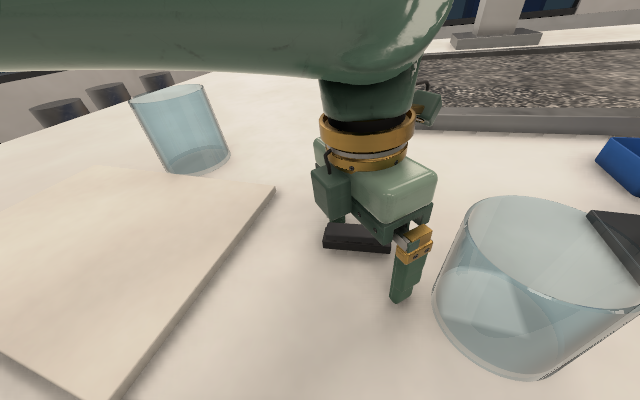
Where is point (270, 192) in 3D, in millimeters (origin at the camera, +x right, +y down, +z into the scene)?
(-79, -12, 368)

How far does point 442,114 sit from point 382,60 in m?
0.46

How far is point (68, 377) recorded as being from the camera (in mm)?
189

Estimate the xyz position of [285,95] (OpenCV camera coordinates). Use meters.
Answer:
(-0.129, -0.390, 0.867)

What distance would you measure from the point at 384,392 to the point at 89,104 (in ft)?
13.84

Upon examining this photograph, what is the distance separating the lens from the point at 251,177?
43.1 cm

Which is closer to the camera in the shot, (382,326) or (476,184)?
(382,326)

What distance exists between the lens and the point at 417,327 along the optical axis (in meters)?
0.21

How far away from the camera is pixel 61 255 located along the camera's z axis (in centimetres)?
30.0

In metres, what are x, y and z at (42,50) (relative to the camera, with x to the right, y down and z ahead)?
(-0.094, -0.050, 0.078)

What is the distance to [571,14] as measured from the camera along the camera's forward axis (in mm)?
3396

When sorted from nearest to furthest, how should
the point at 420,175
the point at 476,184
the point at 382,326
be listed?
the point at 420,175
the point at 382,326
the point at 476,184

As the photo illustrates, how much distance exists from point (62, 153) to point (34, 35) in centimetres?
81.3

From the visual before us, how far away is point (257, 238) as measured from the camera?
30.8cm

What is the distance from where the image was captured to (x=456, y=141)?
0.46 metres

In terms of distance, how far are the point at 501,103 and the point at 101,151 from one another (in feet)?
3.32

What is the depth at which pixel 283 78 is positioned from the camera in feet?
3.66

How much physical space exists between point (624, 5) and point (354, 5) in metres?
5.71

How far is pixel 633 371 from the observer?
169mm

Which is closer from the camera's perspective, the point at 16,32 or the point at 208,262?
the point at 16,32

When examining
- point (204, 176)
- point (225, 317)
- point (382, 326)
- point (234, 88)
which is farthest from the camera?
point (234, 88)

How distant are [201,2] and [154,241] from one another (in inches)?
12.16

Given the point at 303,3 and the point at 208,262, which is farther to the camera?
the point at 208,262
